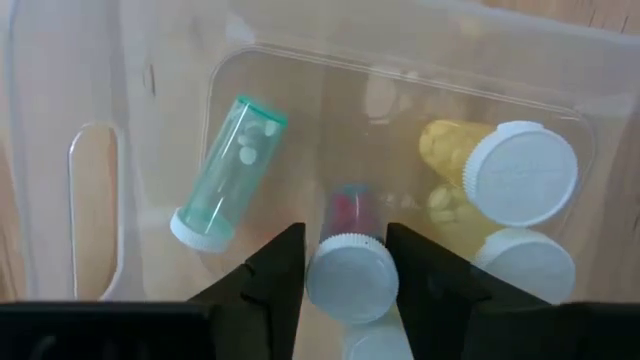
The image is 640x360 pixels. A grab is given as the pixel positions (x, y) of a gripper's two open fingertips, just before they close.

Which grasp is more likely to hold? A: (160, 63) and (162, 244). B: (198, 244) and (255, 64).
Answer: B

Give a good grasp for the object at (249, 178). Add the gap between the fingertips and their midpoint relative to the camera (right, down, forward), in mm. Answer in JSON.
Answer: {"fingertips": [[235, 248], [248, 76]], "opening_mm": 79, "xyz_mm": [-36, -6, 143]}

